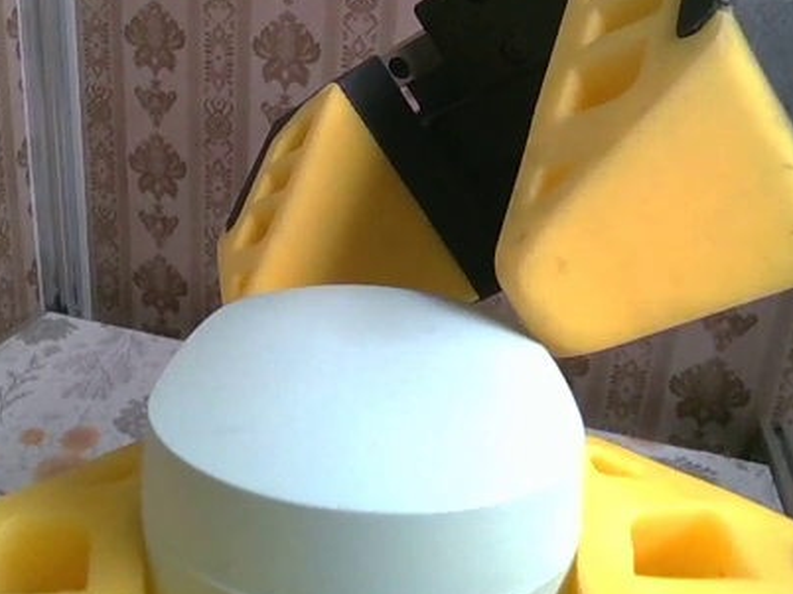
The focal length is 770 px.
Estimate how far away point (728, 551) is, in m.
0.064
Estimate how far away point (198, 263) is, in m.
0.831
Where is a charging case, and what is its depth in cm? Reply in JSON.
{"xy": [361, 470], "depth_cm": 5.4}
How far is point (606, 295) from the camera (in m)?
0.086
